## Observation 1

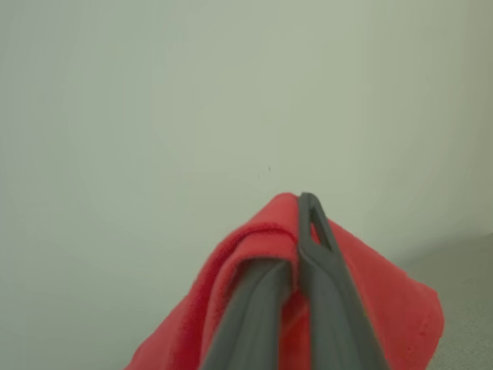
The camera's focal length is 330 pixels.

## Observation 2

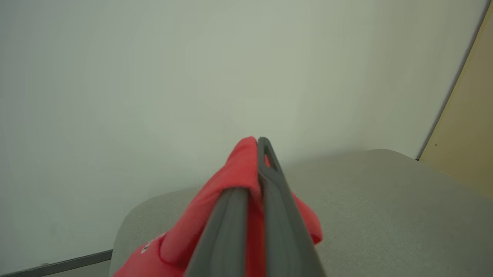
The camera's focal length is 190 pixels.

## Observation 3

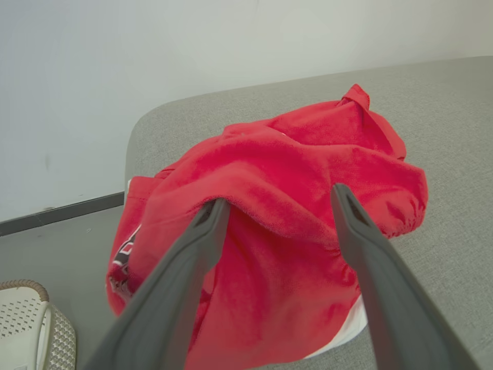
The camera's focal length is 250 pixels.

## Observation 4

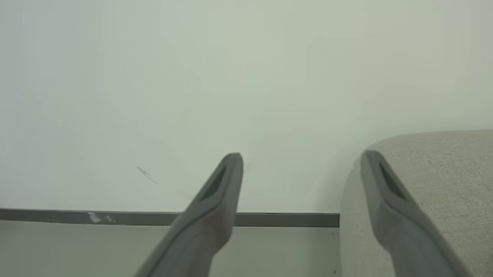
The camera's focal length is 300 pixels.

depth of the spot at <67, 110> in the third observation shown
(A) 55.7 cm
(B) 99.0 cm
A

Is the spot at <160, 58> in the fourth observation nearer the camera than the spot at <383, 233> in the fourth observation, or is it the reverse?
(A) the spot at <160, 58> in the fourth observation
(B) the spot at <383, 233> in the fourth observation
B

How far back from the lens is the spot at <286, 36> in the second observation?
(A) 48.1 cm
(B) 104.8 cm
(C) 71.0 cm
A

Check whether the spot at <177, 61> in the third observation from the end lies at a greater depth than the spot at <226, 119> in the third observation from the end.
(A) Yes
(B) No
B

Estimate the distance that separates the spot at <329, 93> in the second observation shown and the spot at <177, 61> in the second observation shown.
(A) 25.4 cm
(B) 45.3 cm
B

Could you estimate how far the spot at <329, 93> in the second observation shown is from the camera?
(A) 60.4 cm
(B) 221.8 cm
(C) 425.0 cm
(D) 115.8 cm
A

